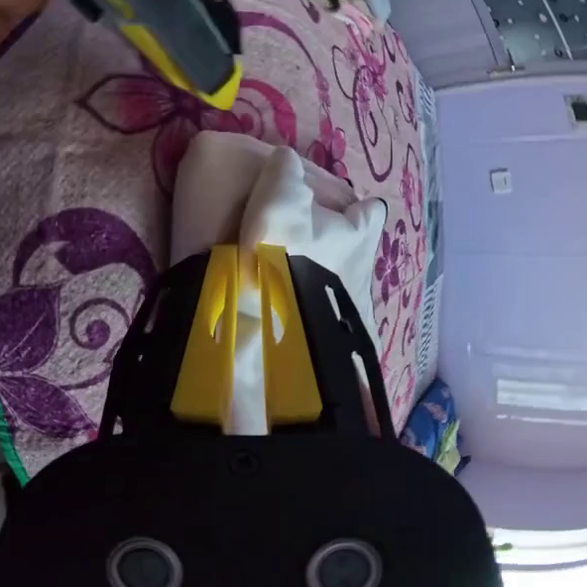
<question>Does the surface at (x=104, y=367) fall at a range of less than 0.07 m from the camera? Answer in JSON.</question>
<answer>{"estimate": false}</answer>
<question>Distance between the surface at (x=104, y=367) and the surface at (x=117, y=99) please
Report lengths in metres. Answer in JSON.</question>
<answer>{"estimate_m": 0.162}</answer>
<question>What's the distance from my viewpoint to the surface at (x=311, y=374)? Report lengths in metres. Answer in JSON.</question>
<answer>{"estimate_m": 0.074}</answer>
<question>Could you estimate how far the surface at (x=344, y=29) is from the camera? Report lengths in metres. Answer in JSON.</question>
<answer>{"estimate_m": 0.326}</answer>
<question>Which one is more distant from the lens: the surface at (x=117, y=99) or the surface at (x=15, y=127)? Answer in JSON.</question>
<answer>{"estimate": "surface at (x=117, y=99)"}</answer>
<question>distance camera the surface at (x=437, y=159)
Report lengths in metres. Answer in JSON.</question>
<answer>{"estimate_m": 1.095}</answer>
